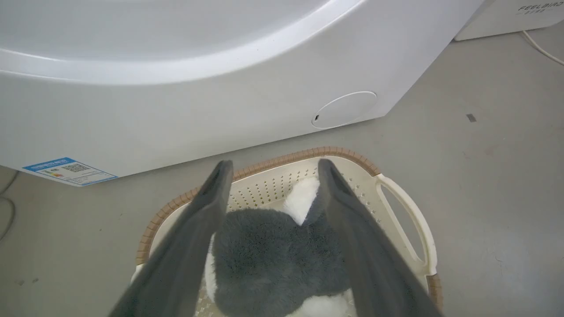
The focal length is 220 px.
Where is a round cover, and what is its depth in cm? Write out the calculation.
Location: (343, 108)
Edge pixels: (311, 122), (376, 98)
Apparent size = √((376 - 311)² + (122 - 98)²) = 69 px
Real size ≈ 11.6 cm
Depth = focal length × real size / apparent size = 220 × 11.6 / 69 = 37.0 cm
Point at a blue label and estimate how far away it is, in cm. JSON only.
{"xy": [66, 169], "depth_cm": 32.0}
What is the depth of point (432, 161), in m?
0.44
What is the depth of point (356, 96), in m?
0.34
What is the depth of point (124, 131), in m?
0.27
